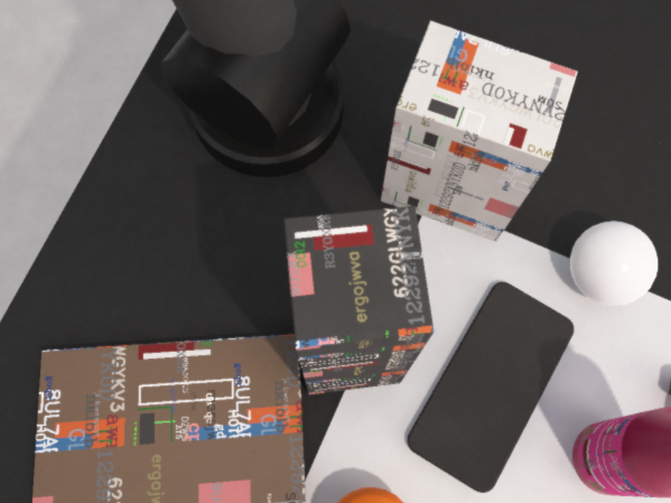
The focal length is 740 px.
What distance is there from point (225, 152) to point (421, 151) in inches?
6.87

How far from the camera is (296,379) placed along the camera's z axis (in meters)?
0.57

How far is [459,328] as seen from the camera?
59.4 cm

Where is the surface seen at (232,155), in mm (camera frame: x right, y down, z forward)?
(-82, -77, 604)

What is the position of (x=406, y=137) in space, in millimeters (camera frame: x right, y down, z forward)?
(48, -77, 501)

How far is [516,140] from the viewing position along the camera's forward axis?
0.46 m

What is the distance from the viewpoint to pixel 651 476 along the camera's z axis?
43.7cm

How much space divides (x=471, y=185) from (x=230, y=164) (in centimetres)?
20.6

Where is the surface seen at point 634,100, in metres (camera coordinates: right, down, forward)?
(0.272, -0.138, 0.657)

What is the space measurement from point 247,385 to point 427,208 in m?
0.20

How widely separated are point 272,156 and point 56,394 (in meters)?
0.24

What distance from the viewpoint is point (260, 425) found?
56.1 centimetres

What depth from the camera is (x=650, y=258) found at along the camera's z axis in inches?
21.59

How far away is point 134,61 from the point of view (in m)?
1.56

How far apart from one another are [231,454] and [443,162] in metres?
0.26

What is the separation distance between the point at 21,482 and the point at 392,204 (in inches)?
13.76

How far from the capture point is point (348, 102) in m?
0.66

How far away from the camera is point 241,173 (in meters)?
0.63
